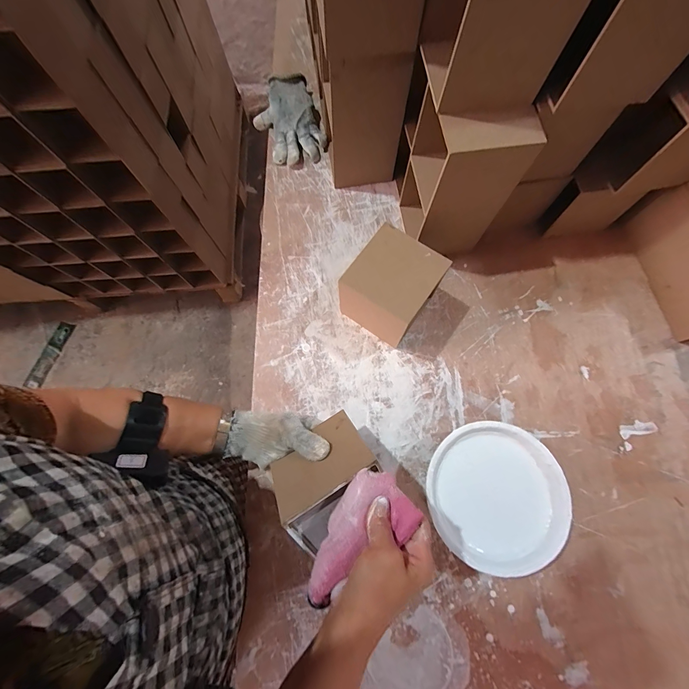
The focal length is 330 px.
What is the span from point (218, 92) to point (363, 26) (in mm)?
857

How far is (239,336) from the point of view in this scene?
50.46 inches

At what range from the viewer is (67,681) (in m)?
0.151

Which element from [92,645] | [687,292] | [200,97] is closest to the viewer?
[92,645]

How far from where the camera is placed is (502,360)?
1.674ft

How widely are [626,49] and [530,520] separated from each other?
510 mm

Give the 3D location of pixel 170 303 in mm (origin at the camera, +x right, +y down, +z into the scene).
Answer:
(-719, -169, 1343)

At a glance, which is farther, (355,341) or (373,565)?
(355,341)

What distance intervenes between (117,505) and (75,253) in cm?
105.9

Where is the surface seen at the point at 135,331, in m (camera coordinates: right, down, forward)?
(-0.844, -0.054, 1.317)

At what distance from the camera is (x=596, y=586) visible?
42.6 centimetres

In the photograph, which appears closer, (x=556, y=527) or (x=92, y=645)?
(x=92, y=645)

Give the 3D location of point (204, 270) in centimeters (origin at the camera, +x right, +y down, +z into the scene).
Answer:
(-46.8, -24.6, 108.8)

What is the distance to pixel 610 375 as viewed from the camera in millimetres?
501

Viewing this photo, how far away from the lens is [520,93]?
13.53 inches

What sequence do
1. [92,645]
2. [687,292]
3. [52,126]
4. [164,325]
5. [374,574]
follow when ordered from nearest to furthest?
[92,645], [374,574], [687,292], [52,126], [164,325]

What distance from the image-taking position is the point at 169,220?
0.858 metres

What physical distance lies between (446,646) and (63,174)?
107.2cm

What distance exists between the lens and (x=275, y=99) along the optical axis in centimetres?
62.5

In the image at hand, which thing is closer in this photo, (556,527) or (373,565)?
(373,565)

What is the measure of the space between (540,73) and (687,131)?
0.620ft

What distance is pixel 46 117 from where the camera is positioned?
57.9 centimetres

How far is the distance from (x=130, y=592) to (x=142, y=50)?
3.489ft
